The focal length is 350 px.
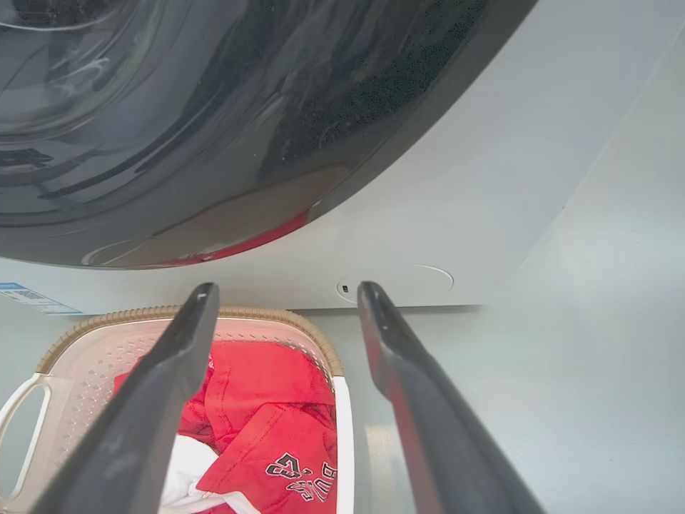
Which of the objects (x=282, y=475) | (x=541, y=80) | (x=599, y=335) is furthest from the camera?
(x=599, y=335)

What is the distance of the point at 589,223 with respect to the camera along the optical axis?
1.416 ft

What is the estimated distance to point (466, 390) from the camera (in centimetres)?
36.3

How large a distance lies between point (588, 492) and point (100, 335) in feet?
1.546

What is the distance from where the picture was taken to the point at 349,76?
149 millimetres

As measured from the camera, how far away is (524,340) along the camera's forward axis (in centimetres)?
37.8

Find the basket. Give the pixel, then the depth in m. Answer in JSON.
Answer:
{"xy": [86, 357], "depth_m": 0.310}

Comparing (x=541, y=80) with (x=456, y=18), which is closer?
(x=456, y=18)

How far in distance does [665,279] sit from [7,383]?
871 mm

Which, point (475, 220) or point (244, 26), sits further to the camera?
point (475, 220)

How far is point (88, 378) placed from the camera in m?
0.311

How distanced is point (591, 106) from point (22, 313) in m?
0.771

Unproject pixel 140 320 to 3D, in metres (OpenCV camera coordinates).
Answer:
(-0.202, 0.063, 0.326)

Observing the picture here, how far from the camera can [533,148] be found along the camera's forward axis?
0.726 feet

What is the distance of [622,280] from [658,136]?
0.715 feet

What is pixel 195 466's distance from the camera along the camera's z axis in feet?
0.918

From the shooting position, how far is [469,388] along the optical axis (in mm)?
363

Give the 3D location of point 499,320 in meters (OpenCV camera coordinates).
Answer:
(0.168, 0.069, 0.394)
